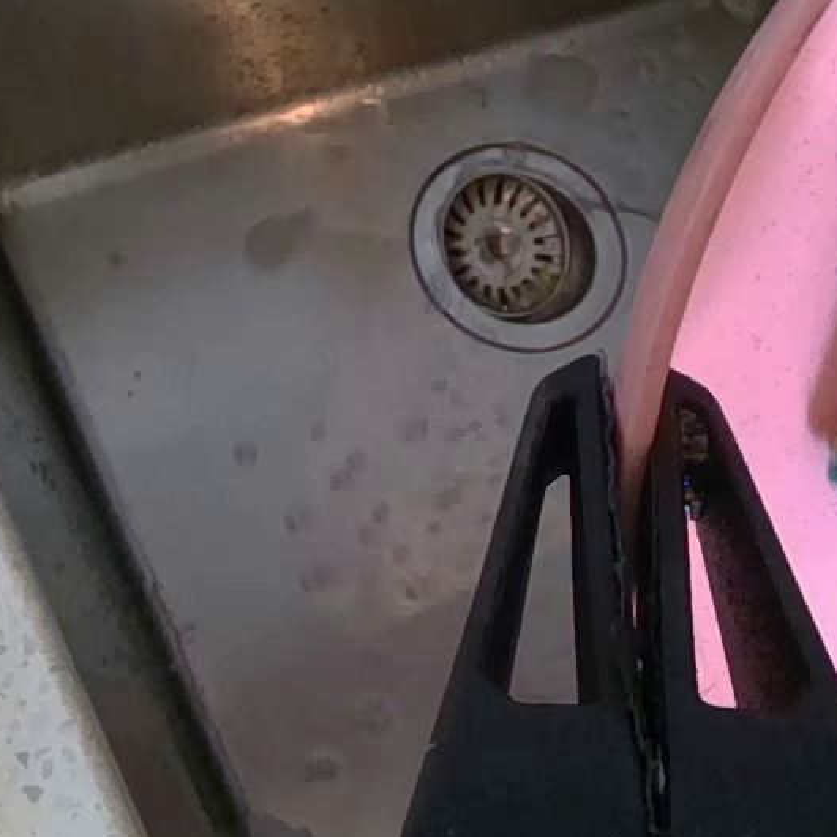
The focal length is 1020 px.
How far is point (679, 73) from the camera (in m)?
0.590
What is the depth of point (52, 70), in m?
0.420
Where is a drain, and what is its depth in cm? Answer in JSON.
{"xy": [517, 243], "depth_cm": 53.8}
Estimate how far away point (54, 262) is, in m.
0.469
